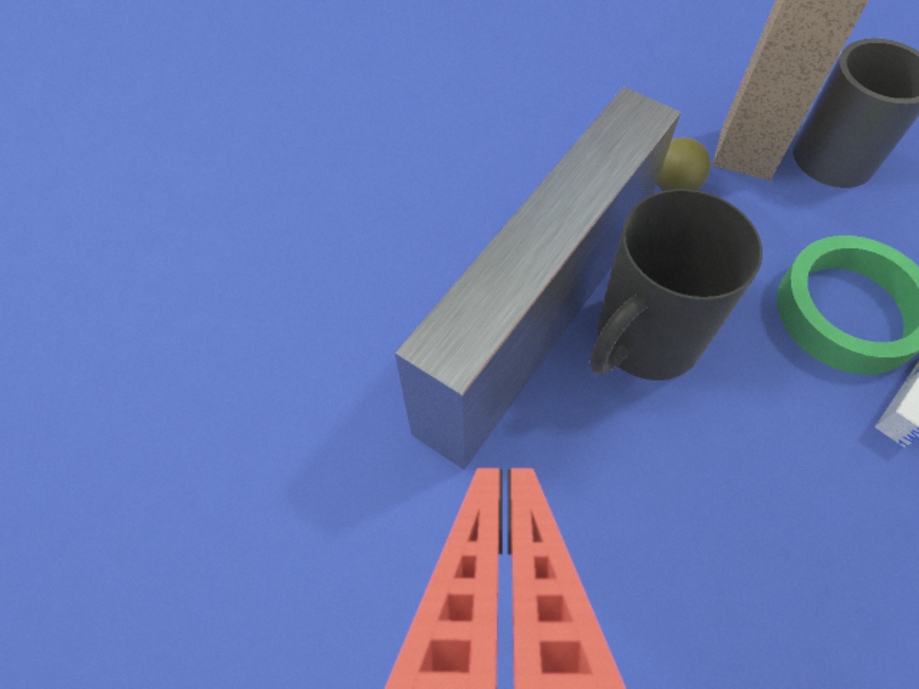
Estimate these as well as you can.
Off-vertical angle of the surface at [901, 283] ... 0 degrees
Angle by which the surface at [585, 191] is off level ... 0 degrees
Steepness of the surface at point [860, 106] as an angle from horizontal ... 89 degrees
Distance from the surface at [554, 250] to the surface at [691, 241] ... 5 in
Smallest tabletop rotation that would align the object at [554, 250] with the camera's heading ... 37 degrees
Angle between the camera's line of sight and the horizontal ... 60 degrees
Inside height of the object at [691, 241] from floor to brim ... 4 in
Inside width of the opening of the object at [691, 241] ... 3 in
